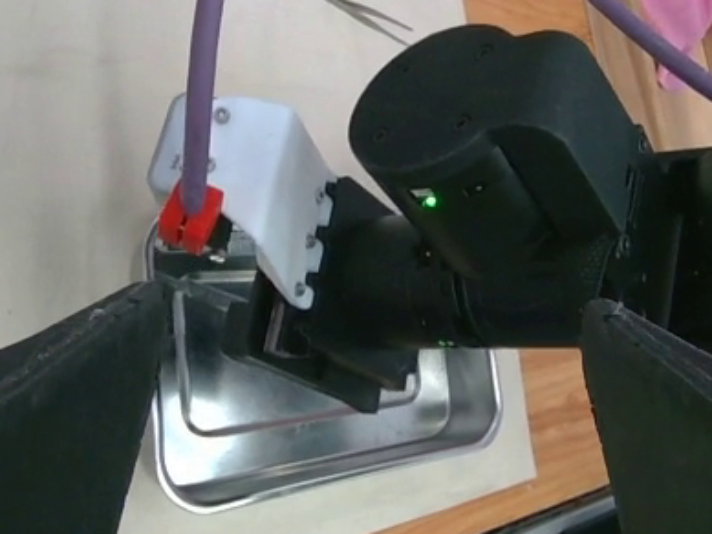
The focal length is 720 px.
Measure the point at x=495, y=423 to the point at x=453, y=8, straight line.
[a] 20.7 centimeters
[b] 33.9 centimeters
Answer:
[b]
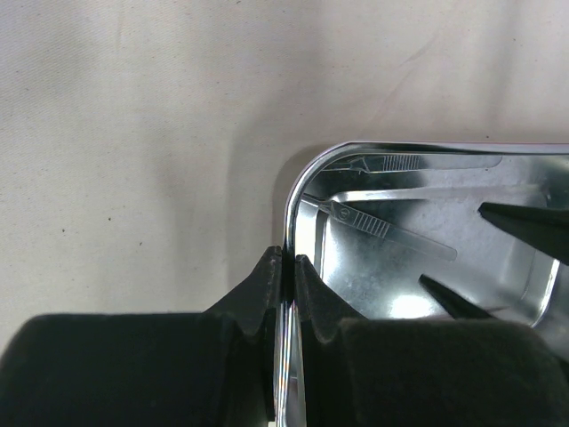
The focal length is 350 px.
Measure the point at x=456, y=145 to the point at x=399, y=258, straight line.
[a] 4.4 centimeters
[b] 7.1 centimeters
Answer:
[b]
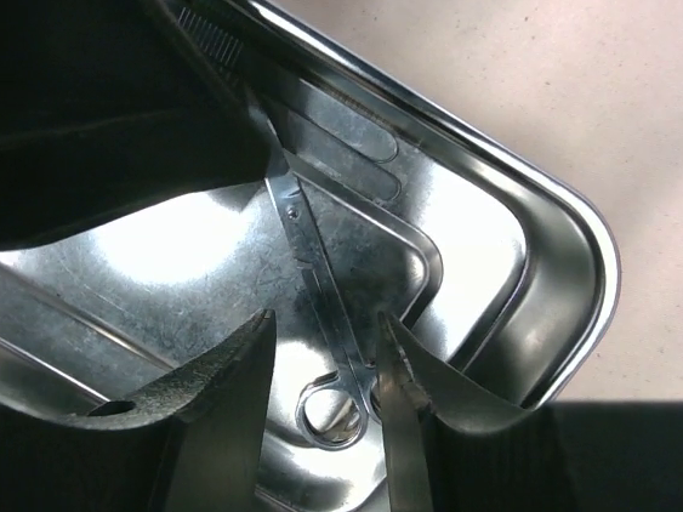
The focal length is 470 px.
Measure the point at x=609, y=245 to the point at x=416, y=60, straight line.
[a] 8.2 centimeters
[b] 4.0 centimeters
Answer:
[a]
